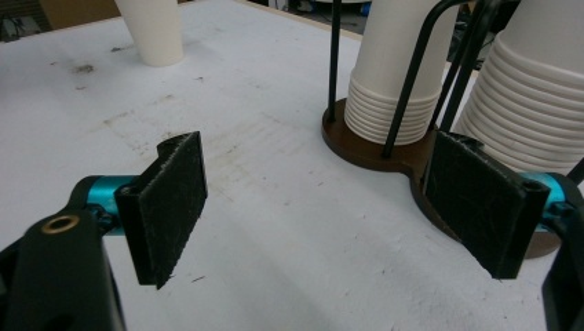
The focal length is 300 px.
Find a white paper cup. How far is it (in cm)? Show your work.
Pixel: (150, 15)
Edge pixels: (131, 34), (179, 29)
Size in pixels = sqrt((179 - 131)^2 + (34 - 29)^2) = 48 px
Real size ≈ 5.7 cm
Distance = focal length * real size / size in pixels = 300 * 5.7 / 48 = 35.6 cm
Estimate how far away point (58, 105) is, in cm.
31.9
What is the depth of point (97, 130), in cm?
28.6
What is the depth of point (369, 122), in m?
0.25
